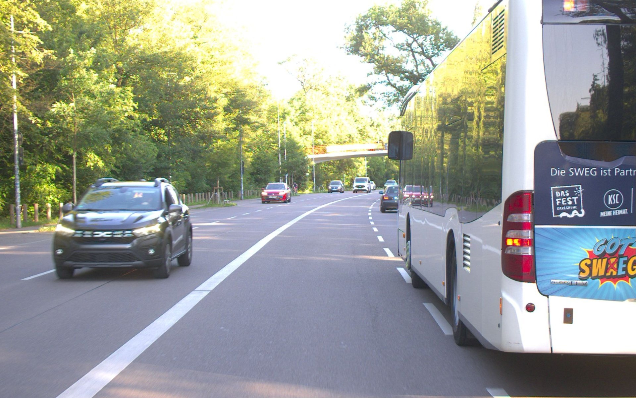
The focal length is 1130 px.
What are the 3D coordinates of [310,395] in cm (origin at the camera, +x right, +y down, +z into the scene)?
(-4, 147, 838)

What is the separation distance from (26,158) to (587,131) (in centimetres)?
4630

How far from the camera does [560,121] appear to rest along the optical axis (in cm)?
656

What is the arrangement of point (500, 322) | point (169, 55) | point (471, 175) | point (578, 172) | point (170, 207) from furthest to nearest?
1. point (169, 55)
2. point (170, 207)
3. point (471, 175)
4. point (500, 322)
5. point (578, 172)

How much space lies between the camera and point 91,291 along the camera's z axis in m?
16.6

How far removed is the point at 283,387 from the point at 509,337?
2055mm

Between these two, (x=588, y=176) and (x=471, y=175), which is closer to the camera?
(x=588, y=176)

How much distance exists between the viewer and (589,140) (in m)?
6.56

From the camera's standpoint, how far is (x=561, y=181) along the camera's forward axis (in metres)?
6.57

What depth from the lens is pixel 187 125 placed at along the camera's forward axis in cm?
6750

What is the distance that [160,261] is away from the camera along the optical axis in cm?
1791

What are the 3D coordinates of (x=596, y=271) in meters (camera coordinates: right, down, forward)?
(1.62, 0.44, 6.57)

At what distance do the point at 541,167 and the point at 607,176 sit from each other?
38cm

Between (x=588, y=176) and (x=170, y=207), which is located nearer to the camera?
(x=588, y=176)

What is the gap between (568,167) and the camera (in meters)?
6.56

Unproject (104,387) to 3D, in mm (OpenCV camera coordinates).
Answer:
(-1639, 1475, 8783)

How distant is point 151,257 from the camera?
58.7 feet

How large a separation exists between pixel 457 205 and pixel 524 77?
3942 mm

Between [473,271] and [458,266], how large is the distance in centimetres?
100

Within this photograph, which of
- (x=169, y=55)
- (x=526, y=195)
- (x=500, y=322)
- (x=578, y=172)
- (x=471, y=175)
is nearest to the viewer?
(x=578, y=172)

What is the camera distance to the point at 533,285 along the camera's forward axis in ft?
22.2

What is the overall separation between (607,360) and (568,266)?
584 mm

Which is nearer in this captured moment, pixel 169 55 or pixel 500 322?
pixel 500 322
